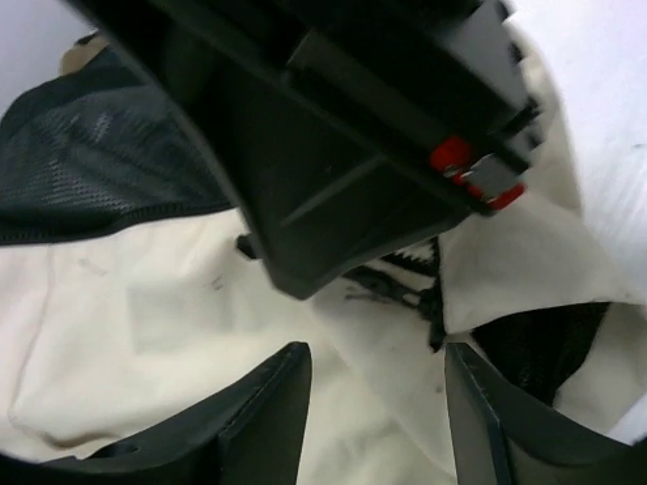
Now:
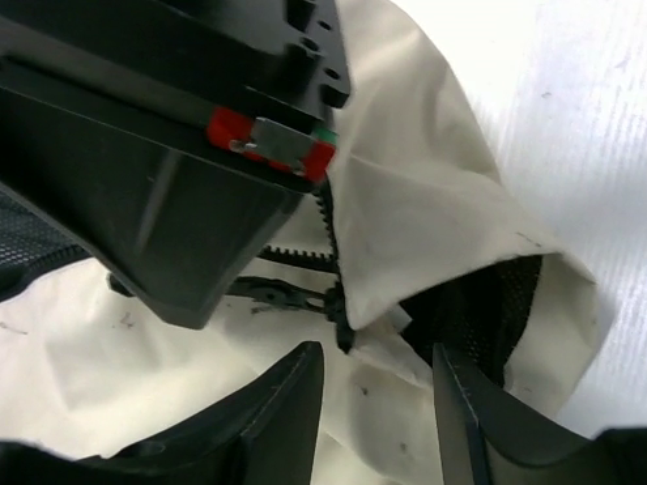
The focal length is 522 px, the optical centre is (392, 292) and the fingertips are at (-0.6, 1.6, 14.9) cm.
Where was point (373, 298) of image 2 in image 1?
[474, 308]
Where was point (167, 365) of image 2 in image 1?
[241, 329]
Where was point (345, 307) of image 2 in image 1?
[442, 310]
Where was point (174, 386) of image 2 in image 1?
[244, 350]
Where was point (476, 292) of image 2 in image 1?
[544, 318]
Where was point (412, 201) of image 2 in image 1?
[523, 229]
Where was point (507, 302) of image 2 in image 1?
[571, 334]
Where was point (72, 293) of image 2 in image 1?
[167, 247]
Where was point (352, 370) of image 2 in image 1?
[430, 369]
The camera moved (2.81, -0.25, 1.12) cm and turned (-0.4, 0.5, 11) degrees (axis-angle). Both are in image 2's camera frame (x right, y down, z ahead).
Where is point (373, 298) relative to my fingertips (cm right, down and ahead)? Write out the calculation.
Same point in image 1: (474, 308)
Lens distortion: small
Without the rotation = (474, 308) rotated by (0.4, -0.5, -11) degrees = (471, 289)
Parallax in x = 471 − 373 = 98 px
Pixels from centre = 471 − 392 = 79 px
Depth = (focal length × move right − pixels from centre × move ahead) / parallax = (522 × 2.81 − 79 × 1.12) / 98 = (1466.82 − 88.48) / 98 = 1378.34 / 98 = 14.1 cm
Right of the camera = (x − centre x) × depth / focal length = (373 − 392) × 14.1 / 522 = -0.5 cm
Down from the camera = (y − centre y) × depth / focal length = (298 − 292) × 14.1 / 522 = 0.2 cm
Offset = (right, down, depth) − fingertips = (-0.5, 0.2, 14.1) − (-0.6, 1.6, 14.9) = (0.1, -1.4, -0.8) cm
If I closed now, would that point be between the fingertips? maybe
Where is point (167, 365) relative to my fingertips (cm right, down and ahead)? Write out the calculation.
Same point in image 1: (241, 329)
Lens distortion: small
Without the rotation = (241, 329) rotated by (0.4, -0.5, -11) degrees = (246, 354)
Parallax in x = 246 − 167 = 79 px
Pixels from centre = 246 − 392 = -146 px
Depth = (focal length × move right − pixels from centre × move ahead) / parallax = (522 × 2.81 − (-146) × 1.12) / 79 = (1466.82 − (-163.52)) / 79 = 1630.34 / 79 = 20.6 cm
Right of the camera = (x − centre x) × depth / focal length = (167 − 392) × 20.6 / 522 = -8.9 cm
Down from the camera = (y − centre y) × depth / focal length = (365 − 292) × 20.6 / 522 = 2.9 cm
Offset = (right, down, depth) − fingertips = (-8.9, 2.9, 20.6) − (-0.6, 1.6, 14.9) = (-8.3, 1.3, 5.7) cm
If I closed now, would that point be between the fingertips? no
